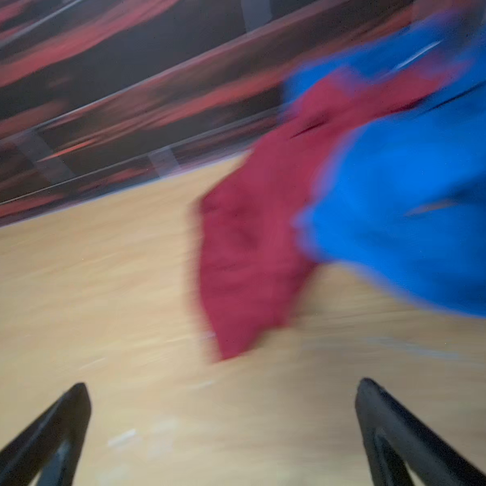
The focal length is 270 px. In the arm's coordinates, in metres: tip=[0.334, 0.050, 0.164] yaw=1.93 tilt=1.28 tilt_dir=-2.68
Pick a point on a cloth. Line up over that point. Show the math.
Cloth: pixel (459, 205)
Spot straight below the gripper: (282, 466)
Gap right in the picture ~ 0.163 m
Gap up in the picture ~ 0.124 m
Picture right, in the arm's axes = (cos(yaw), sin(yaw)) = (cos(1.93), sin(1.93)) = (-0.352, 0.936)
Picture up, in the arm's axes = (-sin(yaw), cos(yaw)) = (-0.936, -0.352)
Move = gap right * picture right + gap up * picture up = 0.163 * (-0.352, 0.936) + 0.124 * (-0.936, -0.352) = (-0.173, 0.109) m
Target = tip + move = (0.334, 0.050) + (-0.173, 0.109) = (0.161, 0.159) m
Length of the move = sqrt((-0.173)**2 + 0.109**2) = 0.204 m
Lined up already (within 0.02 m)? 0.204 >= 0.02, so no
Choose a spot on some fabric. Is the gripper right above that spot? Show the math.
Fabric: pixel (256, 269)
Spot straight below the gripper: (282, 466)
Gap right in the picture ~ 0.009 m (as if seen from straight overhead; perspective puts the point's pixel left of the landing spot)
Gap up in the picture ~ 0.127 m
Picture right, in the arm's axes = (cos(yaw), sin(yaw)) = (cos(1.93), sin(1.93)) = (-0.352, 0.936)
Picture up, in the arm's axes = (-sin(yaw), cos(yaw)) = (-0.936, -0.352)
Move = gap right * picture right + gap up * picture up = 0.009 * (-0.352, 0.936) + 0.127 * (-0.936, -0.352) = (-0.122, -0.036) m
Target = tip + move = (0.334, 0.050) + (-0.122, -0.036) = (0.212, 0.014) m
Length of the move = sqrt((-0.122)**2 + (-0.036)**2) = 0.127 m
Lined up (within 0.02 m)? 0.127 >= 0.02, so no
